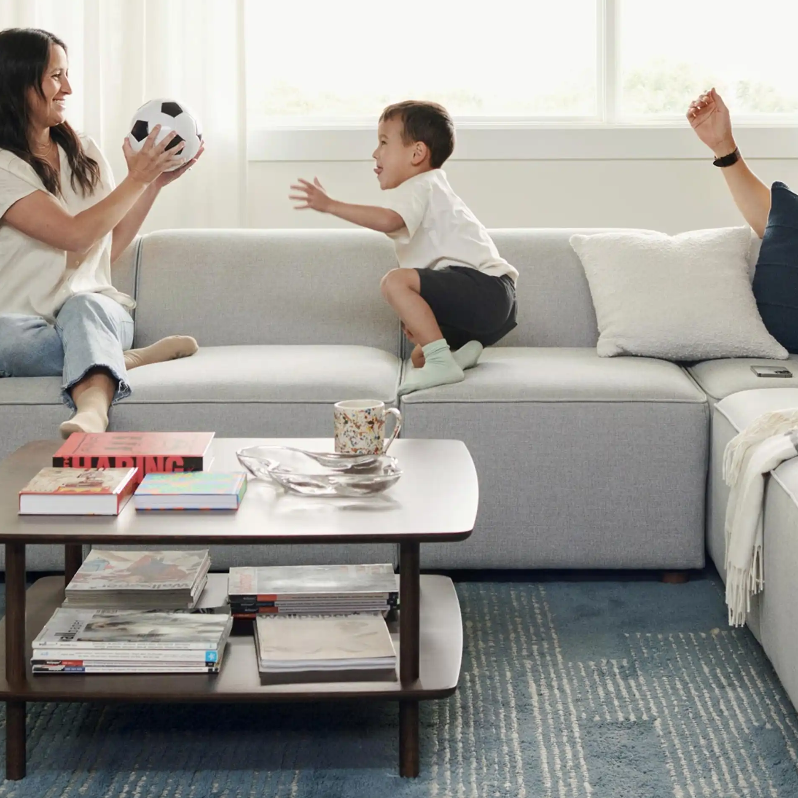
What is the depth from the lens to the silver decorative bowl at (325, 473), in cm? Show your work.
Edges: (239, 460), (400, 475)
Actual span across the view: about 24.7 cm
Span in pixels = sqrt((400 - 239)^2 + (475 - 460)^2) = 162 px
Focal length: about 1480 px
Distance = focal length * actual span / span in pixels = 1480 * 24.7 / 162 = 225.7 cm
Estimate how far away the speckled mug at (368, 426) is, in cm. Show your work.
Edges: (334, 424), (402, 424)
Actual span across the view: about 10.6 cm
Span in pixels = 402 - 334 = 68 px
Distance = focal length * actual span / span in pixels = 1480 * 10.6 / 68 = 230.7 cm
